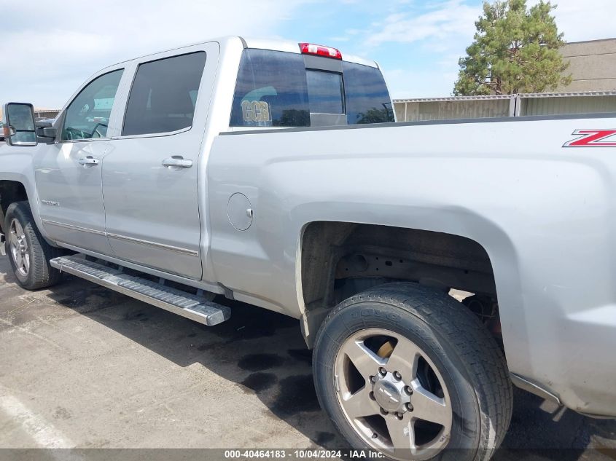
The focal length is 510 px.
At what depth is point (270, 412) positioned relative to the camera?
9.92 ft

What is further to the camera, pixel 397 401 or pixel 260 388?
pixel 260 388

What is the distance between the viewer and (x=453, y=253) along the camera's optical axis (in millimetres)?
2350

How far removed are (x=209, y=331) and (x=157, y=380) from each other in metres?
0.85

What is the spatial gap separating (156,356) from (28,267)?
2337mm

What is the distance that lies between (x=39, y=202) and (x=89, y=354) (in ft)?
5.60

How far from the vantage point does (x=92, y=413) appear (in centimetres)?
304

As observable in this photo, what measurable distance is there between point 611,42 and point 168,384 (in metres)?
39.1

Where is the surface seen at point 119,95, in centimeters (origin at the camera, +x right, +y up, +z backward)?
(-142, 103, -388)

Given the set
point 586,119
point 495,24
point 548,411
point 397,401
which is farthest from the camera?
point 495,24

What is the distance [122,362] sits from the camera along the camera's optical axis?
3.69m

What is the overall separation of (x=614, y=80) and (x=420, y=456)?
1537 inches

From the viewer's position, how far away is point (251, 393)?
3.25 m

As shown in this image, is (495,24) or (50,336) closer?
(50,336)

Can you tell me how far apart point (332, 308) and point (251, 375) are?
3.51 feet

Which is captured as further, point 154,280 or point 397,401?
point 154,280

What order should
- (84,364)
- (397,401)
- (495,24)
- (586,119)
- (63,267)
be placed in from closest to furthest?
(586,119), (397,401), (84,364), (63,267), (495,24)

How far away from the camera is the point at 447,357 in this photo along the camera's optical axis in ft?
6.68

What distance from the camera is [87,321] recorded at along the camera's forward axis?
4.51 meters

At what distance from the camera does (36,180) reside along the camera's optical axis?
4.66m

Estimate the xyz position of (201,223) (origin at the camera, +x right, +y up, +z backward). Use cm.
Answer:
(-63, 4, -304)

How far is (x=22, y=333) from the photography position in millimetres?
4270

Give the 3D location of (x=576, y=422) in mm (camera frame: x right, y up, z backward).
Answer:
(1505, -1077, -2865)
